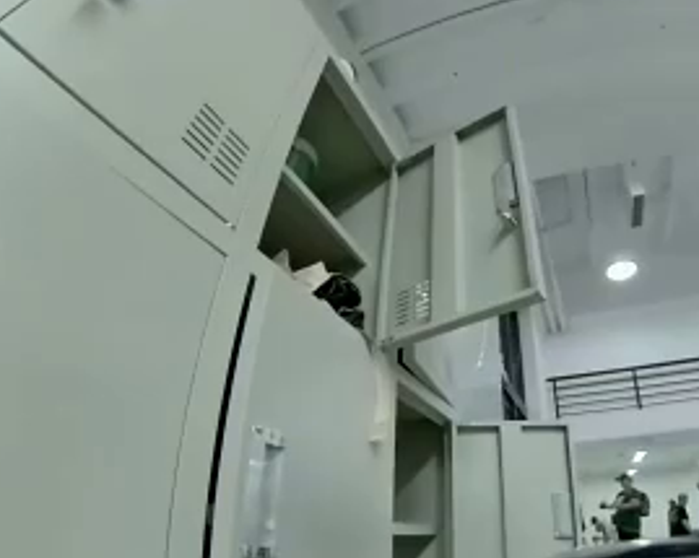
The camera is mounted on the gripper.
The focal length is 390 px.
Q1. Depth reading at the point at (572,50)? In feet, please. Format: JSON
A1. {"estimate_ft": 4.6}

Q2. The point at (622,229) or the point at (510,530), farther from camera? Format: JSON
A2. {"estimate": "point at (622,229)"}

Q3. Does the point at (598,468) appear closer to the camera than the point at (661,206) in this picture? Format: JSON
A3. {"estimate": false}

Q4. What distance is the point at (585,463) from the camera at? In feet, please. Format: JSON
A4. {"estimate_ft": 14.4}

